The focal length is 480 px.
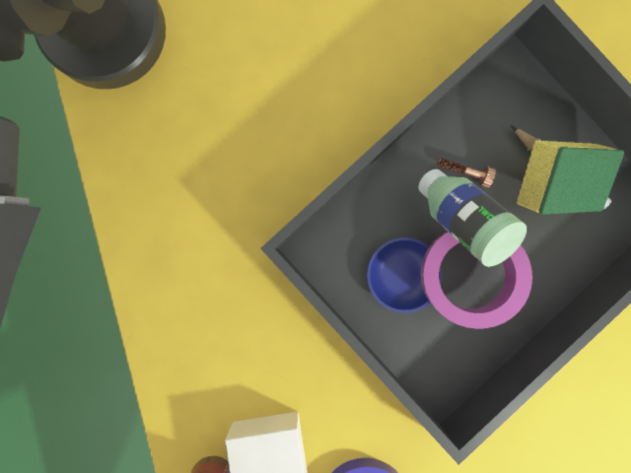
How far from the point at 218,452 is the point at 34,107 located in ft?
2.70

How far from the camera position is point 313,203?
492 mm

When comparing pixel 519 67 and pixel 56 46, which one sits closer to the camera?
pixel 56 46

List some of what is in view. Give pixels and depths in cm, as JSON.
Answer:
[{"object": "bottle", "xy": [472, 217], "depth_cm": 43.6}, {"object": "sponge", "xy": [569, 177], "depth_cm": 49.0}, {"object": "bolt", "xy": [470, 171], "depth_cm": 55.1}]

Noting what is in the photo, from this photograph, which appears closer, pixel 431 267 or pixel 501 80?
pixel 431 267

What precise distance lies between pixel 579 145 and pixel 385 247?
0.23m

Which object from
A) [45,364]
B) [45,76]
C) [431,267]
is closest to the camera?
[431,267]

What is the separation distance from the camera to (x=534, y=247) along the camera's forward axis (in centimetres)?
56.7

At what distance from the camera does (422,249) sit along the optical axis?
0.55 m

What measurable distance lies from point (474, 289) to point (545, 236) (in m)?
0.10

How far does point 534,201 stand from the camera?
19.62 inches

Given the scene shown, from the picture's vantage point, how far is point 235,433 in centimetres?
52.2

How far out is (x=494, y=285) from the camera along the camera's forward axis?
1.856ft

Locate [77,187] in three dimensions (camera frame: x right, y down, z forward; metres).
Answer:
(-0.544, -0.112, 1.097)

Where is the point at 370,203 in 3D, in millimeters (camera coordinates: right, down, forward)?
(64, -39, 565)

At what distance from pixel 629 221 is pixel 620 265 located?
0.06 meters

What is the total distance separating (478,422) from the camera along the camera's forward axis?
50.5 cm

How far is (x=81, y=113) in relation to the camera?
0.56 m
